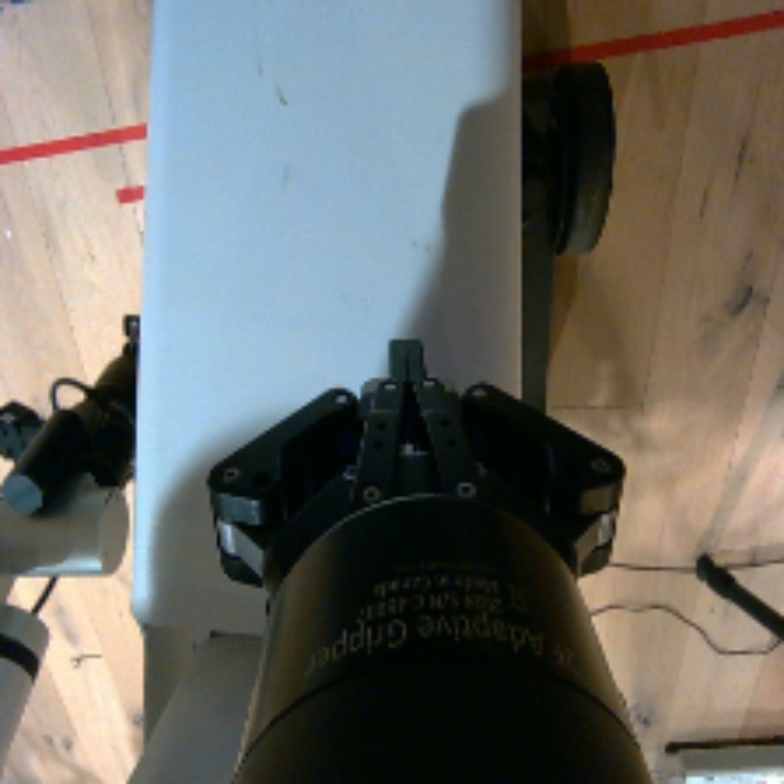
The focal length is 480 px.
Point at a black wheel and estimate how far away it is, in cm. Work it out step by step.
Location: (582, 134)
Opposite edges: (558, 159), (614, 159)
Size in pixels = 614 − 558 = 56 px
Real size ≈ 5.8 cm
Distance = focal length × real size / size in pixels = 480 × 5.8 / 56 = 49.7 cm
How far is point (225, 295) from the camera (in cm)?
22.7
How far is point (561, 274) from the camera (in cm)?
71.9
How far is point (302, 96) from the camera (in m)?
0.231
